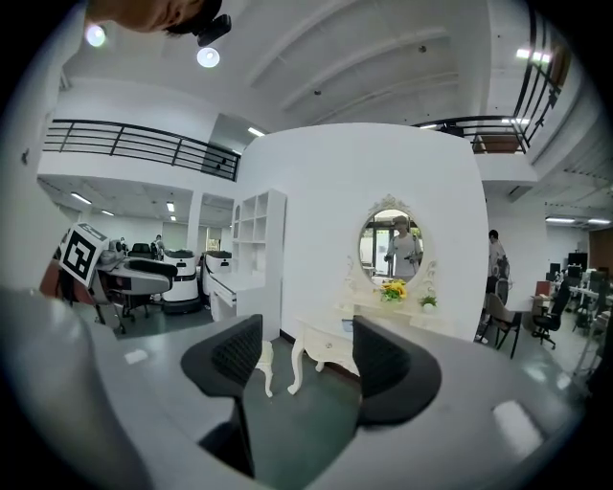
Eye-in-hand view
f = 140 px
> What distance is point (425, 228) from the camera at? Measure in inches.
About 30.6 in.
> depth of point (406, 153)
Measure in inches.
About 34.0 in.
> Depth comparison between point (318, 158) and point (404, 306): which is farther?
Point (318, 158).
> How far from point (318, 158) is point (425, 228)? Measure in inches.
About 51.1 in.
